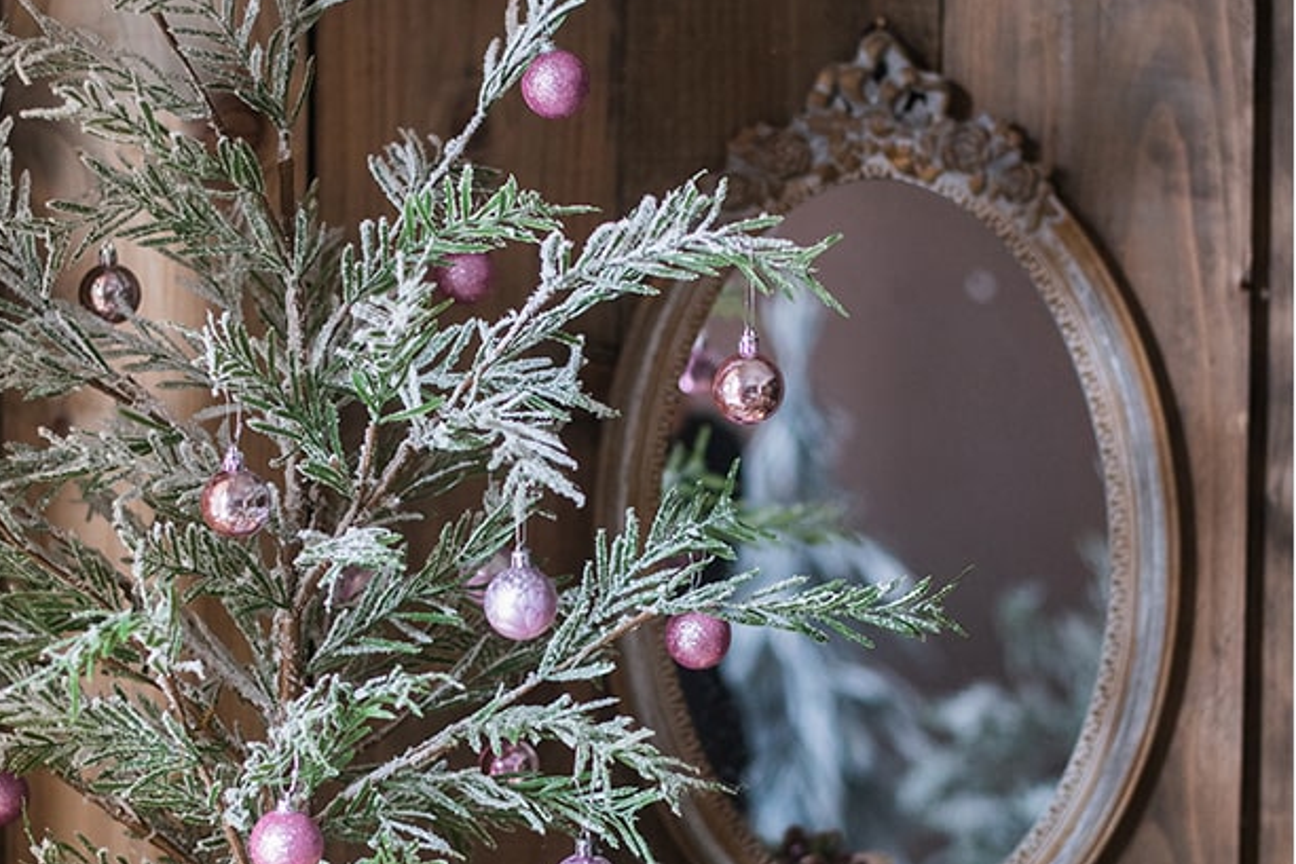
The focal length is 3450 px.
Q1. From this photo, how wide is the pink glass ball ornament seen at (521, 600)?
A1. 0.1 feet

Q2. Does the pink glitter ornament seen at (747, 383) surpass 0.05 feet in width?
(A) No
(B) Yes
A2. B

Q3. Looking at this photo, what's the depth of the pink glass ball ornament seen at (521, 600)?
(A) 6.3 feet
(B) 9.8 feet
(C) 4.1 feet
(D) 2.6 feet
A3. C

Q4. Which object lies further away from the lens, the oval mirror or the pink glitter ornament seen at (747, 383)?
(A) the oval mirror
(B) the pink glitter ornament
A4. A

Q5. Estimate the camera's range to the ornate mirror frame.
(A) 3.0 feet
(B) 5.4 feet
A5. B

